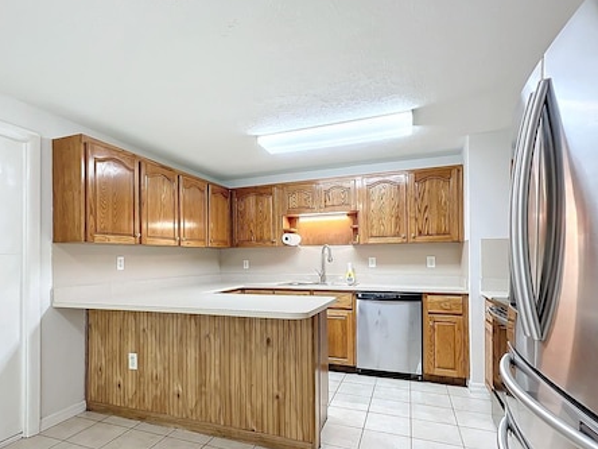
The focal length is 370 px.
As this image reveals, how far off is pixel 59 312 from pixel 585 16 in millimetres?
3187

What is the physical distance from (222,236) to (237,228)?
30 centimetres

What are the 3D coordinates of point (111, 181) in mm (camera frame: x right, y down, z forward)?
(-1514, -339, 2817)

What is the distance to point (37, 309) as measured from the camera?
2414 mm

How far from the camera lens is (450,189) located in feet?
13.6

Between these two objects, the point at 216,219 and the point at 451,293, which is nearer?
the point at 451,293

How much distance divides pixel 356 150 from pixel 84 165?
8.50 feet

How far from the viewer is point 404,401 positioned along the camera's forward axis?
3239mm

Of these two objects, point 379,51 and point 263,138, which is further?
point 263,138

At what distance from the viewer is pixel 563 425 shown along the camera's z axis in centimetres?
85

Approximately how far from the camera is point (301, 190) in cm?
469

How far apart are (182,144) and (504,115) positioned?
2.78 metres

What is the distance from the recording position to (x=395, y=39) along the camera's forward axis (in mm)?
2062

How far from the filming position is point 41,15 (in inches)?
64.3

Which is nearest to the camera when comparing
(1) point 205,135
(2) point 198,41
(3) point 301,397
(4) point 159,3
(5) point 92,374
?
(4) point 159,3

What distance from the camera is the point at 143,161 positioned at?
322 cm

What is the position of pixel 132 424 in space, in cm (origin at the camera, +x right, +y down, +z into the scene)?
(-127, 152, 255)

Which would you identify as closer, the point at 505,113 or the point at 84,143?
the point at 84,143

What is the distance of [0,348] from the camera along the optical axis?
2.20 meters

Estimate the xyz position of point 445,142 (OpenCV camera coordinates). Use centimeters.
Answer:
(139, -78, 391)

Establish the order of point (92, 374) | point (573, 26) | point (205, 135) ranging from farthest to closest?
point (205, 135) → point (92, 374) → point (573, 26)

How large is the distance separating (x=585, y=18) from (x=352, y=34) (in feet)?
4.01

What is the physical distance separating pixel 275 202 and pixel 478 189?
224cm
